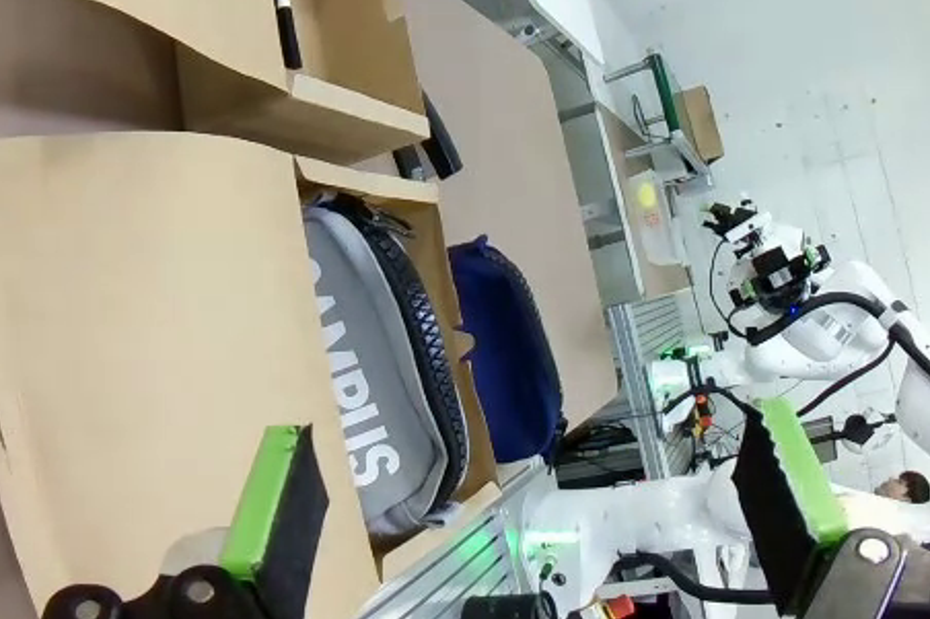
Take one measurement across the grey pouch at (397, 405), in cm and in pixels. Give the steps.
True size ≈ 20.9 cm
Endpoints: (346, 197), (427, 522)
Apparent size = sqrt((427 - 346)^2 + (522 - 197)^2) = 335 px
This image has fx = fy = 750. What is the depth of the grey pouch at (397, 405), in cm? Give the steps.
Depth = focal length * true size / apparent size = 750 * 20.9 / 335 = 46.8 cm
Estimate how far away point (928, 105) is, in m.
2.930
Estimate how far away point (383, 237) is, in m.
0.454
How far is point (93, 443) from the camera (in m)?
0.246
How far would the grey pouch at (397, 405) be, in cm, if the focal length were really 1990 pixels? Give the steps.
Depth = focal length * true size / apparent size = 1990 * 20.9 / 335 = 124.2 cm
